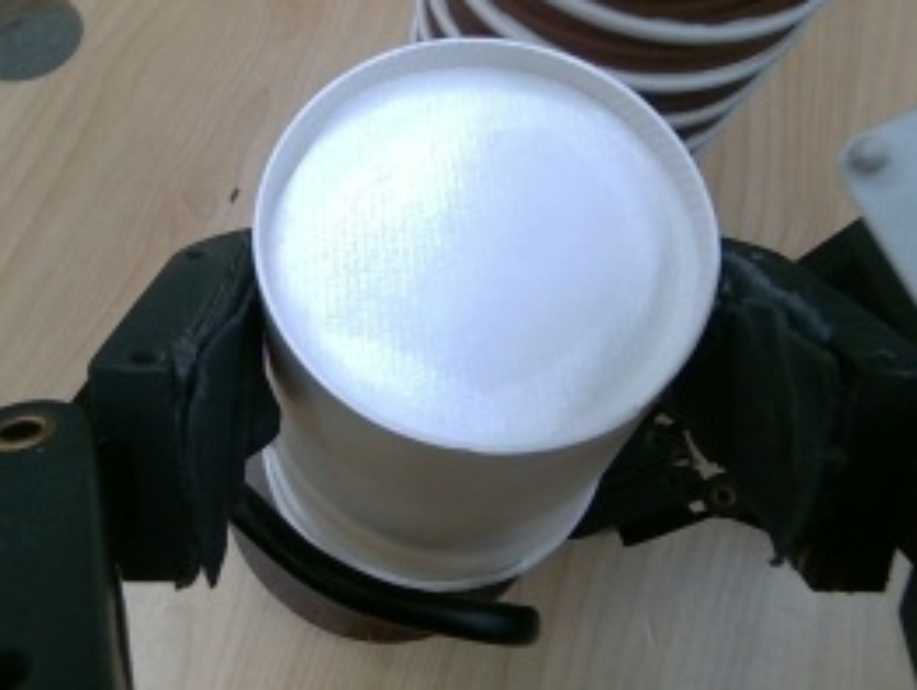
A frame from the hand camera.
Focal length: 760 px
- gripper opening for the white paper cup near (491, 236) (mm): 49
